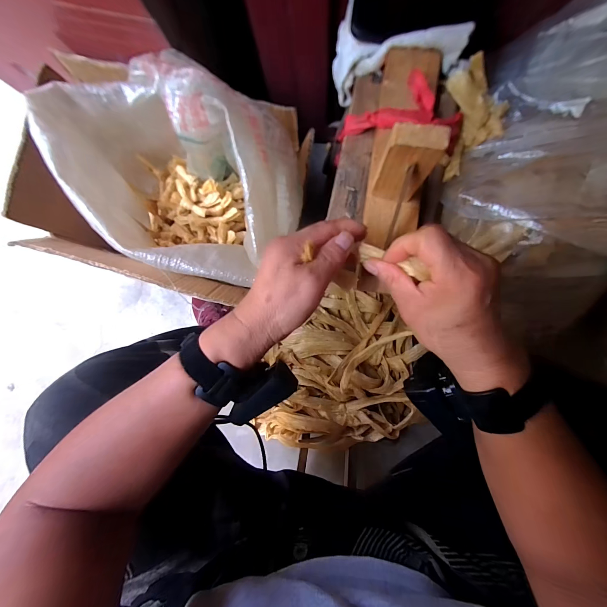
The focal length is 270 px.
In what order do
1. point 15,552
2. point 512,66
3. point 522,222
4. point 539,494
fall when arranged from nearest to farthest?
point 15,552 < point 539,494 < point 522,222 < point 512,66

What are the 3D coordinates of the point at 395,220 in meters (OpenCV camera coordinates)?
(0.105, -0.094, 0.313)

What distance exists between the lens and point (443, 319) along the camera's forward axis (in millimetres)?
199

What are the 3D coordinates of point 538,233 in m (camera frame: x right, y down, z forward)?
(0.251, -0.074, 0.293)

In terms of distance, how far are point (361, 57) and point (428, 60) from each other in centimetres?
7.7

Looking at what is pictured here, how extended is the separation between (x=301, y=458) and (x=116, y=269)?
1.689 feet

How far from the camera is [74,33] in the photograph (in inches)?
16.97

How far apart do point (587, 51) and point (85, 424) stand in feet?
2.052

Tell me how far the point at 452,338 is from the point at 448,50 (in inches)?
13.19

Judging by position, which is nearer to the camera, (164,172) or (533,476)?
(533,476)

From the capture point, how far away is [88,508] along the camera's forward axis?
0.187 metres

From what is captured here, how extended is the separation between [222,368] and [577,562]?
0.921 ft

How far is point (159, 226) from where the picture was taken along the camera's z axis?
0.563 meters

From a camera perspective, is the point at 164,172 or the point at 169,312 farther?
the point at 169,312

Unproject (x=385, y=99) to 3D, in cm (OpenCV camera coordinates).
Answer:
(9.8, -24.5, 32.9)

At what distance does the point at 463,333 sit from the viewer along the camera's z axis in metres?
0.197

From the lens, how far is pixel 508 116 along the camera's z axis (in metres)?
0.363

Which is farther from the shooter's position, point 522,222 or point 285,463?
point 285,463

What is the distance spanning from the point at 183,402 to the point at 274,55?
549 mm

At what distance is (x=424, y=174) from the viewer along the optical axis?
0.251m

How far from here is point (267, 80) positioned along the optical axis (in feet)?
1.663

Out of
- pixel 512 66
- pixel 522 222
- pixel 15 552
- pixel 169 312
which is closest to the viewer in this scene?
pixel 15 552

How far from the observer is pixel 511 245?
0.309 meters
